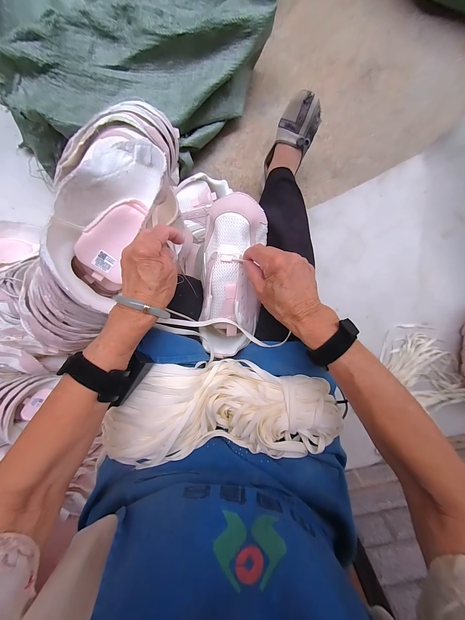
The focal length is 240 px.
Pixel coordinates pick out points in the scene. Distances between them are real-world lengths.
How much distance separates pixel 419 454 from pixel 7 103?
0.911m

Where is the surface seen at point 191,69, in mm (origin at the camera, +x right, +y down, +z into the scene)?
(-92, -542, 535)

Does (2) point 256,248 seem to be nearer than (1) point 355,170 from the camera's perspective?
Yes

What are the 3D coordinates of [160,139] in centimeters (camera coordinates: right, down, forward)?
(-14.0, -33.3, 46.3)

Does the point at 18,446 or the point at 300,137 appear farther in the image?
the point at 300,137

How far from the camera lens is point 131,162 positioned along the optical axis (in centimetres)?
30.2

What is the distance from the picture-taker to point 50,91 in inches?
19.68

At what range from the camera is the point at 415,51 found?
2.044ft

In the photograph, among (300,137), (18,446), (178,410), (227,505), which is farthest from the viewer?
(300,137)

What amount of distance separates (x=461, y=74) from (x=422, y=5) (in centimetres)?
21.2

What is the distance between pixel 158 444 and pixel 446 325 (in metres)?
0.806

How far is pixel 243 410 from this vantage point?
1.081 ft

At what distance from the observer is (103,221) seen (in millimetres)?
321

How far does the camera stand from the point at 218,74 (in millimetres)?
538

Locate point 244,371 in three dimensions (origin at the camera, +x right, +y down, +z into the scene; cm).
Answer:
(1.8, 9.3, 35.7)

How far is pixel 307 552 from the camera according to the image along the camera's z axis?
212 mm

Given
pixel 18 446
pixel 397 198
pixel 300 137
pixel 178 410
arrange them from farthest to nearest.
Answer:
pixel 397 198, pixel 300 137, pixel 178 410, pixel 18 446

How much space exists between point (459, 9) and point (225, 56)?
630mm

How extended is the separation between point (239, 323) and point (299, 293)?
113 millimetres

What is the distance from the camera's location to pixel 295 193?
1.774ft

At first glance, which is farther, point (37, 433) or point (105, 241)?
point (105, 241)

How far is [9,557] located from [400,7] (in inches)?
48.38

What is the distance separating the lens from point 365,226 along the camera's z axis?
656 mm
